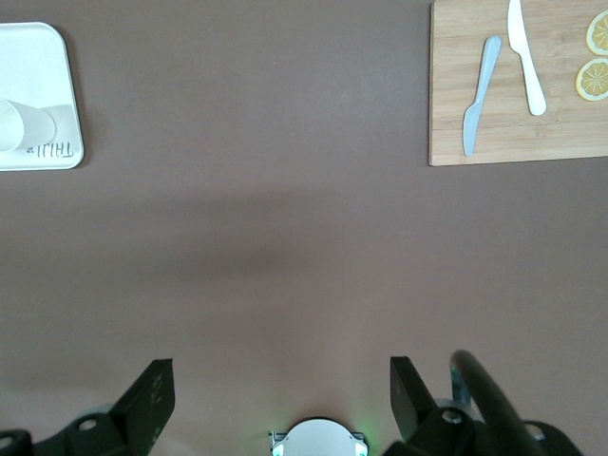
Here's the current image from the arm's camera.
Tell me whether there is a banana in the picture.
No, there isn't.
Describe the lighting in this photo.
Fairly even, with soft shadows.
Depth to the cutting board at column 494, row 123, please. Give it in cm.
~56.6 centimeters
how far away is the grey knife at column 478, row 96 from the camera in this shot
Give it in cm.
~55.6 centimeters
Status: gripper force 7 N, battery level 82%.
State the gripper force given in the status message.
The gripper force is 7 N.
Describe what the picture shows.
A gripper's black fingers are seen over a grayish-brown surface with a white tray holding a white cup on the left and a wooden board with two knives and lemon slices on the right.
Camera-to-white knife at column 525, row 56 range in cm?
~54.4 centimeters
